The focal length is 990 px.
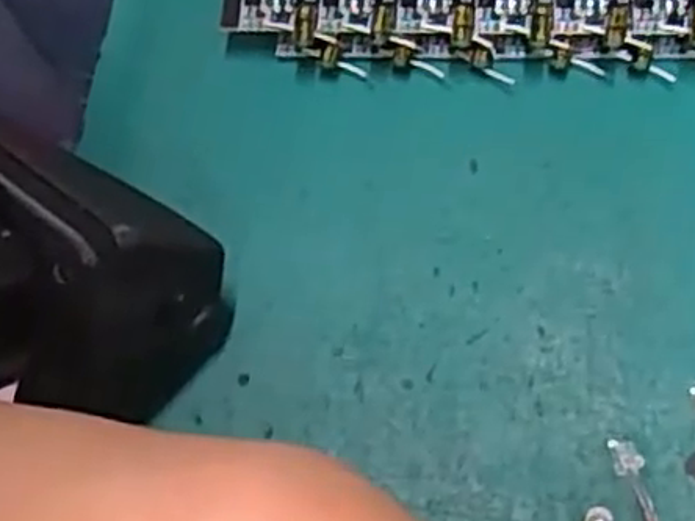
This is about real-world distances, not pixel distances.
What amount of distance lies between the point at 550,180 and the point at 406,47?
3.9 centimetres

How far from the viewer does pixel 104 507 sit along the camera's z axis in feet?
0.38

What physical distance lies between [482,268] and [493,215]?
11 mm

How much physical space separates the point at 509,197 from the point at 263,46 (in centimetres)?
5.9

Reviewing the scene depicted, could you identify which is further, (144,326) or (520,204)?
(520,204)

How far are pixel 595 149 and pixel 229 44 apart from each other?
3.08 inches

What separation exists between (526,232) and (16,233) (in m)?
0.09

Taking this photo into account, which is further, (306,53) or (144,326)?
(306,53)

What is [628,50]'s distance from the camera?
19.1 centimetres

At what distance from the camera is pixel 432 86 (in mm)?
201

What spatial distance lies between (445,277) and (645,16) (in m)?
0.07

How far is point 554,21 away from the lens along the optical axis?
19.2 centimetres

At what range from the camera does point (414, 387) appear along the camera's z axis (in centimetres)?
18.0

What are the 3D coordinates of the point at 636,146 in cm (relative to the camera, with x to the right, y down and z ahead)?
(5.7, -2.3, 19.2)

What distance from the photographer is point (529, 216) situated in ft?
0.62

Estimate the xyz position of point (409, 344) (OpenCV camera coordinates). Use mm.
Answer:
(11, 15, 183)

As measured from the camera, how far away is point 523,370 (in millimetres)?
179

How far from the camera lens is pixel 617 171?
19.1cm

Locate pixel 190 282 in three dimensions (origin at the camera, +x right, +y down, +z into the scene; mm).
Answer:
(-25, 3, 167)

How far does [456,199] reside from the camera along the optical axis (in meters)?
0.19
